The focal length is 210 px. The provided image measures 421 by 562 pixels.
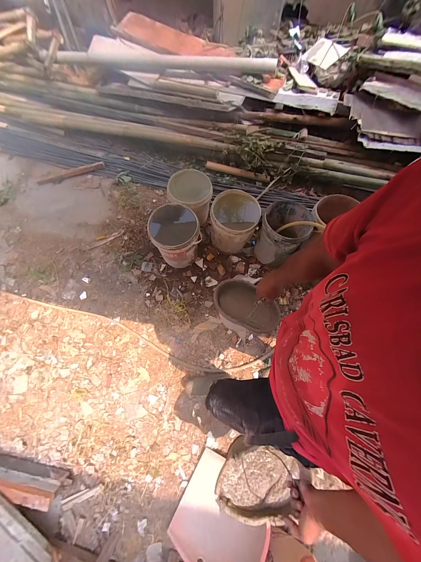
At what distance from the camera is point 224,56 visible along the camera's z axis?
179.8 centimetres

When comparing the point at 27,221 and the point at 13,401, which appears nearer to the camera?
the point at 13,401

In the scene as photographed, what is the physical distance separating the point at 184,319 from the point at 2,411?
1142mm

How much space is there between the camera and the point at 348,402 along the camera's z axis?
0.247m

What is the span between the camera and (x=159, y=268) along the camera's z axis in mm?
1543

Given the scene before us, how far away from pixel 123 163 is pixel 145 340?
1.448 meters

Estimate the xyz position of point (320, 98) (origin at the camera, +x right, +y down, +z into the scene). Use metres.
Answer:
(1.019, -1.688, 1.949)

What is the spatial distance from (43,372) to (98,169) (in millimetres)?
1535

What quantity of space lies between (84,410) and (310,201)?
216.1 cm

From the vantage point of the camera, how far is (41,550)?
87.6 centimetres

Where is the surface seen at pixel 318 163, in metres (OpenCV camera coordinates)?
(0.885, -0.968, 1.735)

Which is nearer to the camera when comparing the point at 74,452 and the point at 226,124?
the point at 74,452

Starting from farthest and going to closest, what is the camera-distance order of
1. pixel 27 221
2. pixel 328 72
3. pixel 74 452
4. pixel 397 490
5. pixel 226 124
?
pixel 328 72
pixel 226 124
pixel 27 221
pixel 74 452
pixel 397 490

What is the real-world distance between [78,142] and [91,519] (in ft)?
8.620

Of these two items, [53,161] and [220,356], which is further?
[53,161]

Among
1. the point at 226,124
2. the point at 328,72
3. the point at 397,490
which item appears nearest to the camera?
the point at 397,490

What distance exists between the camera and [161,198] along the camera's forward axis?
1715 millimetres

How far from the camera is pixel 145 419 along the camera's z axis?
120.8 cm

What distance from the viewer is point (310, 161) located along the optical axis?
1.728 meters

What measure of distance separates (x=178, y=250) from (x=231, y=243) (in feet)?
1.270

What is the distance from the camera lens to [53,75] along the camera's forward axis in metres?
1.884

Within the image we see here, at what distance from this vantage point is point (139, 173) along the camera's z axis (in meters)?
1.757

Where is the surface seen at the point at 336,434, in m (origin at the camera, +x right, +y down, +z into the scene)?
(0.161, 0.196, 0.270)
